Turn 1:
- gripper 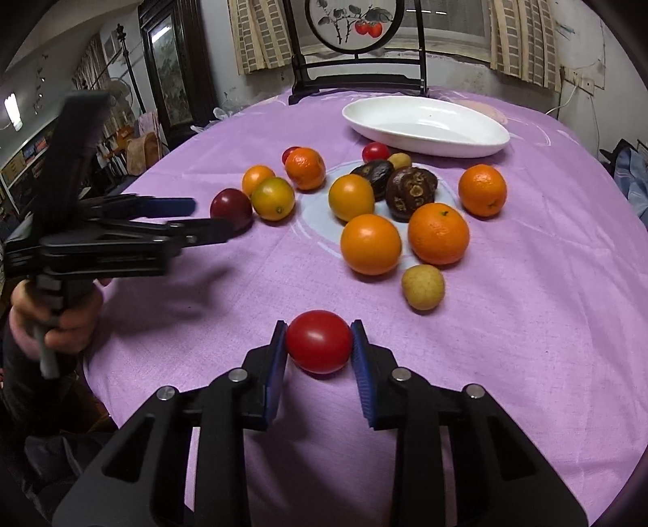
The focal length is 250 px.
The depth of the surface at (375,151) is 24.1 cm.
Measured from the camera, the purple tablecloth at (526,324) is 11.0 cm away.
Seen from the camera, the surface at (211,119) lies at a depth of 130.4 cm.
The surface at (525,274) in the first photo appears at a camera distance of 13.3 cm.
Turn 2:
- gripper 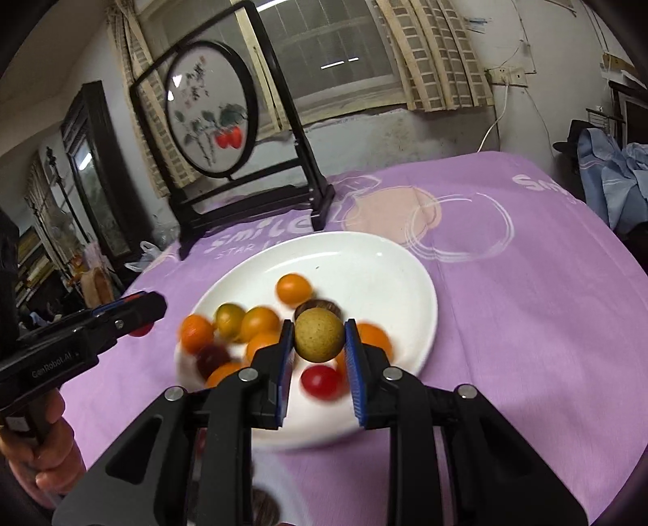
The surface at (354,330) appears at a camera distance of 10.9 cm.
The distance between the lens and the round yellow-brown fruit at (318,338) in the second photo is 10.7 cm.
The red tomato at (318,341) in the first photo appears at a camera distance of 10.2 cm.
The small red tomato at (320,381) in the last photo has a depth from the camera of 15.5 cm.
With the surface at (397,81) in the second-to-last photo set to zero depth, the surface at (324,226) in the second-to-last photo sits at -27.6 cm.
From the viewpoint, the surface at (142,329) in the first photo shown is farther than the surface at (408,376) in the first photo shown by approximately 7.3 cm.
